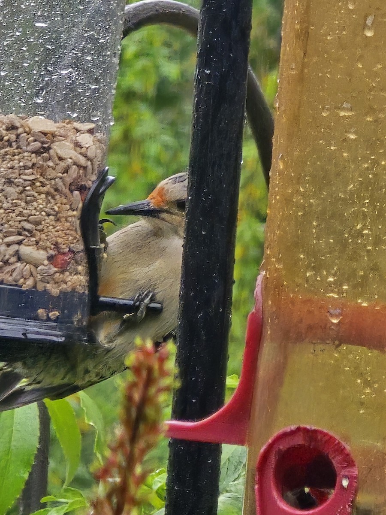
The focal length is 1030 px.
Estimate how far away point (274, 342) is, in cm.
46.2
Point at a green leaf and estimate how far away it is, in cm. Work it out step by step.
Position in the image: (66, 433)
Opposite edges: (58, 401), (73, 477)
Apparent size = sqrt((73 - 58)^2 + (477 - 401)^2) = 77 px
Actual size ≈ 5.0 cm
Depth = focal length * actual size / apparent size = 1030 * 5.0 / 77 = 66.9 cm
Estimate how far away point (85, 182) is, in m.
0.63
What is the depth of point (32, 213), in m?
0.62
